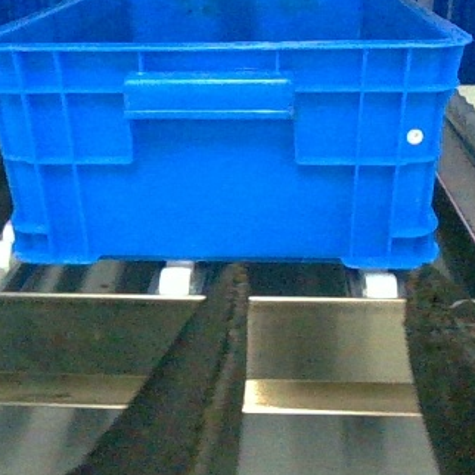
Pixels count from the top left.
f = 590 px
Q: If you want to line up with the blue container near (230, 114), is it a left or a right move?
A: left
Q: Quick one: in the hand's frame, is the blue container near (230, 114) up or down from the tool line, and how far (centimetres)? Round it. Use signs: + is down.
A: 7
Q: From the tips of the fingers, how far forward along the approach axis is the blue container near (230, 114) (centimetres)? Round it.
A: 25
